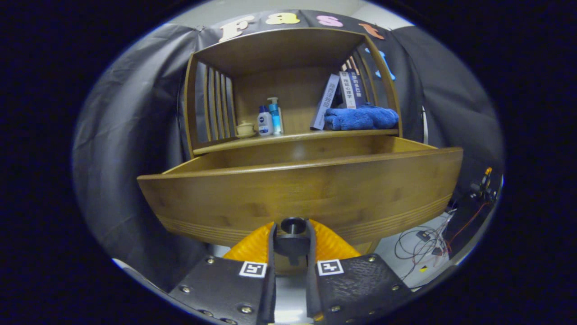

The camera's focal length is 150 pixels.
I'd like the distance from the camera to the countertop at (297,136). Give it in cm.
28.8 centimetres
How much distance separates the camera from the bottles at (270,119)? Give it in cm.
52.8 centimetres
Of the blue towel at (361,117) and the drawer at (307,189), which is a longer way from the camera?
The blue towel
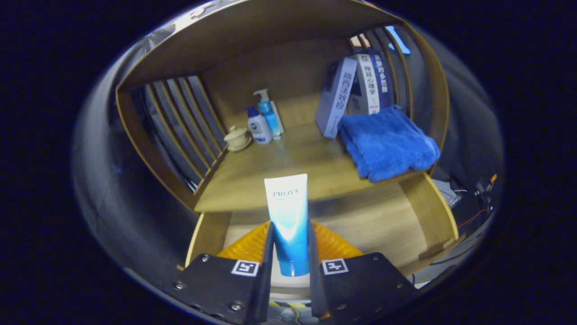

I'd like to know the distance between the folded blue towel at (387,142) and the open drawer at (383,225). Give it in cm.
23.4 centimetres
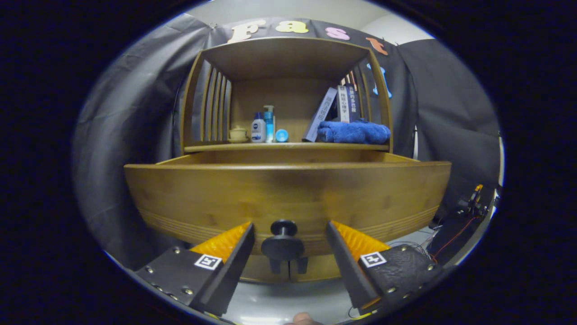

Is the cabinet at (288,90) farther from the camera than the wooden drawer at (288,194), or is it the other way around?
The cabinet
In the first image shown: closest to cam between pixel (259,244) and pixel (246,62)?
Pixel (259,244)
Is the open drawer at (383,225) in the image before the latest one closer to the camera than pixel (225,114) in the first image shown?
Yes
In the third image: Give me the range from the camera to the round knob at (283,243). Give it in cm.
10.5 centimetres
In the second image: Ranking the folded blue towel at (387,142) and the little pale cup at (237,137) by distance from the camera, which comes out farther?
The little pale cup
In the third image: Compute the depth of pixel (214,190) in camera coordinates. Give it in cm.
12.8 centimetres
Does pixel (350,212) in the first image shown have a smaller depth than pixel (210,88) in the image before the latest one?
Yes
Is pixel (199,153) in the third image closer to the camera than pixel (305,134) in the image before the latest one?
Yes
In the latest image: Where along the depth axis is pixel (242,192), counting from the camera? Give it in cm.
12.8 centimetres
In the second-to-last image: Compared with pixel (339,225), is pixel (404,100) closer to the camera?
Yes
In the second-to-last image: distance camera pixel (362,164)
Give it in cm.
22.2 centimetres
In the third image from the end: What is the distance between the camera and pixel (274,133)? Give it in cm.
55.5 centimetres
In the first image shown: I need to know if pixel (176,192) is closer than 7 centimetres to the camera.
No
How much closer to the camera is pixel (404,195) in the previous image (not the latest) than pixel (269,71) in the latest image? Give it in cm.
16.6 centimetres
